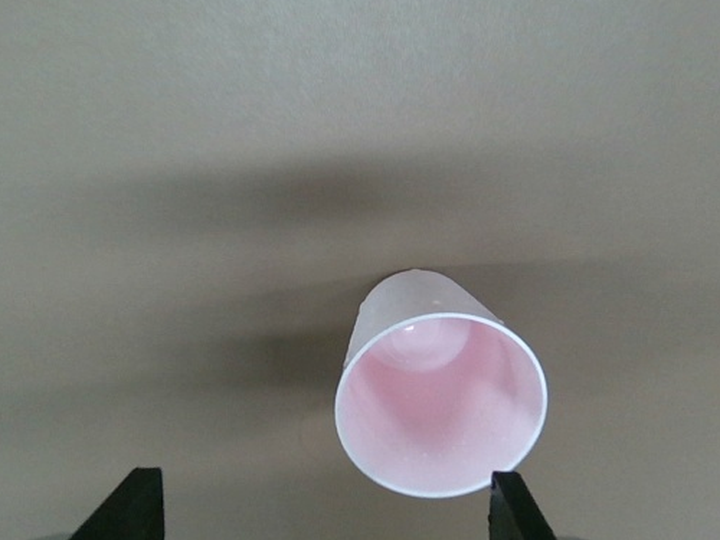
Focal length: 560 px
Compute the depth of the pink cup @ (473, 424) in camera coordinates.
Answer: 9.2 inches
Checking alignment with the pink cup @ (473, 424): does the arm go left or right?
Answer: right
